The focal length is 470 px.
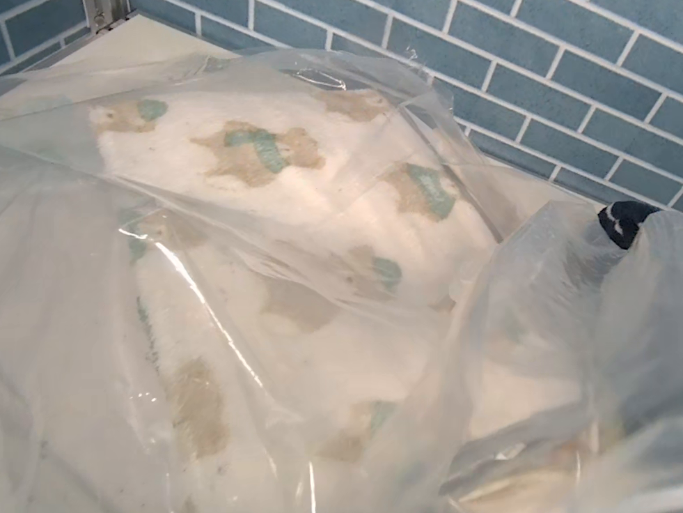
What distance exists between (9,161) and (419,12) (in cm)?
37.3

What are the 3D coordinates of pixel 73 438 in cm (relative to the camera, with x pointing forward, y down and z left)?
(28.8, 9.1, 13.8)

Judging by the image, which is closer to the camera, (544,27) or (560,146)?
(544,27)

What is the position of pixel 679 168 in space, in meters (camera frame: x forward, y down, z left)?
(0.482, -0.098, -0.400)

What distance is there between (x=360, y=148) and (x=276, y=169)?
6.1 centimetres

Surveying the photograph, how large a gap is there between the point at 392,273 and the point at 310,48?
344 mm

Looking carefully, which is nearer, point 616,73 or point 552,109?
point 616,73

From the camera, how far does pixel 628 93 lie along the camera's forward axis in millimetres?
456

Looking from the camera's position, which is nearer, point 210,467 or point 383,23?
point 210,467

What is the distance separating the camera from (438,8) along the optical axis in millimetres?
479

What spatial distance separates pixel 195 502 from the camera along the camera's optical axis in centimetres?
26.7

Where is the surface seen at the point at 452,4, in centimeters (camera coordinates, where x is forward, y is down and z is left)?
(47.2, -24.3, -11.7)

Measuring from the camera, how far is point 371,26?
20.35 inches

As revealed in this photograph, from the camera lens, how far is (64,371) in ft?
1.021

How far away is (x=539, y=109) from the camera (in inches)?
19.82

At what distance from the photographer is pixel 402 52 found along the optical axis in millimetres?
522

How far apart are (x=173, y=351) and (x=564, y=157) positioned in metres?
0.457

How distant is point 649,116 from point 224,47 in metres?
0.495

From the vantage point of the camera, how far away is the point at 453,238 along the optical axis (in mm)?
324

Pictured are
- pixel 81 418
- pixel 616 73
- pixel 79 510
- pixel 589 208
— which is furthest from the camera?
pixel 589 208

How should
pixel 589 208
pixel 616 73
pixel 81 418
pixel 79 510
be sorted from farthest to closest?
pixel 589 208 → pixel 616 73 → pixel 81 418 → pixel 79 510

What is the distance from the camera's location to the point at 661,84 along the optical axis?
438 mm

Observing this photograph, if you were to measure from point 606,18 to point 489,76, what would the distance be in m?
0.130
